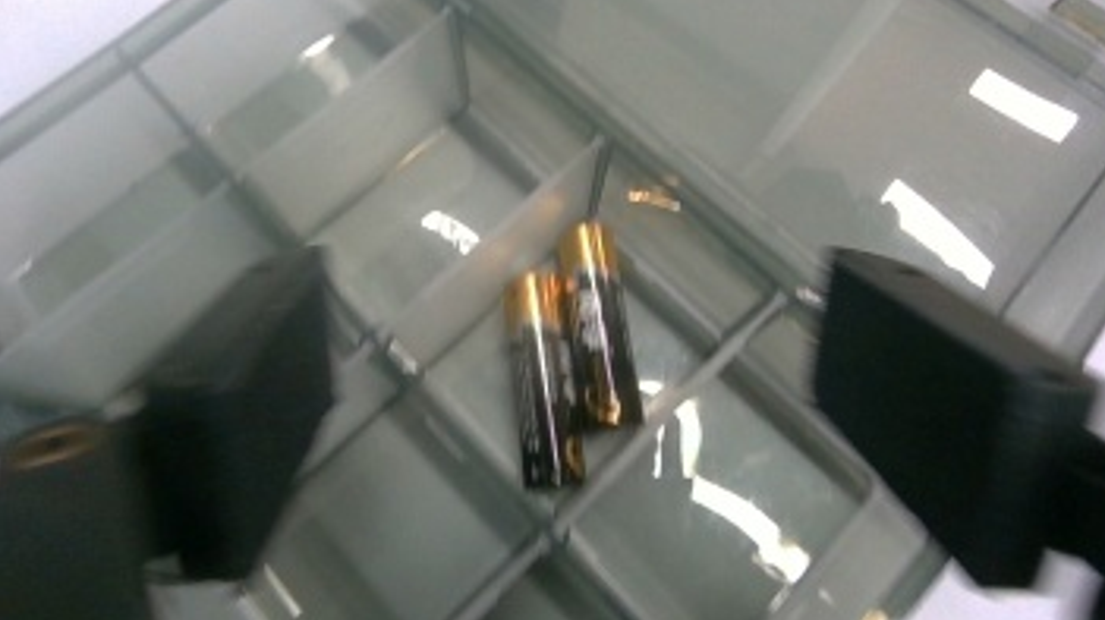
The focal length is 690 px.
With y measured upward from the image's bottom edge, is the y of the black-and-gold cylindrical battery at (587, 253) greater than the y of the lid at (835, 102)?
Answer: No
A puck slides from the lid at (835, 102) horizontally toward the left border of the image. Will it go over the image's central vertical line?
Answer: Yes
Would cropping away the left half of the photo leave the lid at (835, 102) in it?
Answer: Yes
